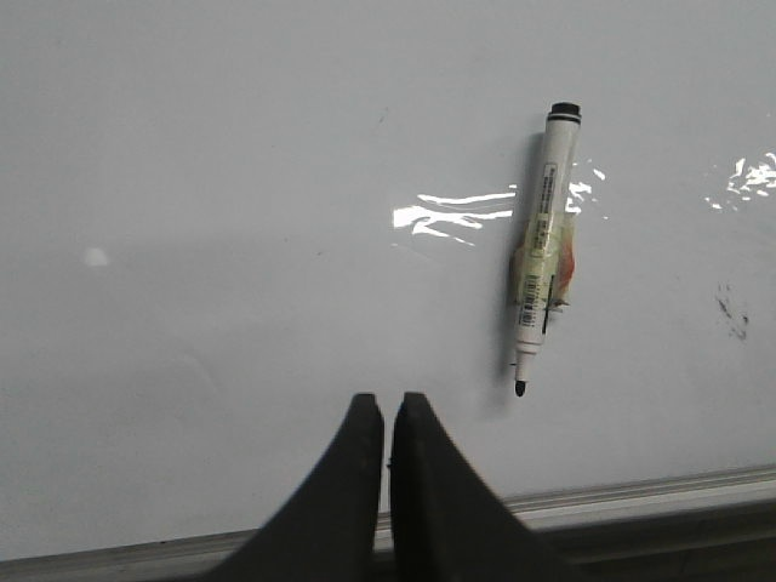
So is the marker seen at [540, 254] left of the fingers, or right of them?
Pretty sure it's right.
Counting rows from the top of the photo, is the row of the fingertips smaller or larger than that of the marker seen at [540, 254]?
The row number is larger for the fingertips.
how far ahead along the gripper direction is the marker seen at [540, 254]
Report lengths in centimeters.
Approximately 16.2cm.
